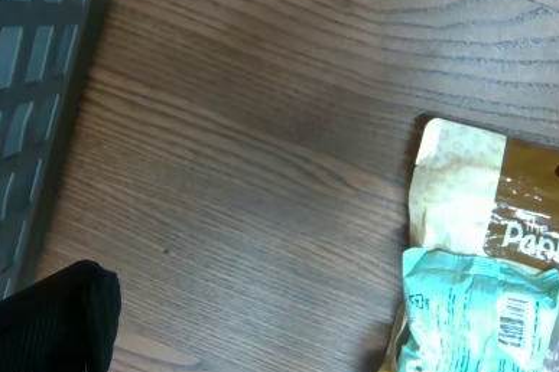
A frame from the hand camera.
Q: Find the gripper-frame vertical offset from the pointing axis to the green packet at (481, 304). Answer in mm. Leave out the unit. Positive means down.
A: 114
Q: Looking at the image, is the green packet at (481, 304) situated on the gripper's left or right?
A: right
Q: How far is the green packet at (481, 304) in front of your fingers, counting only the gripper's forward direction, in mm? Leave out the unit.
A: 101
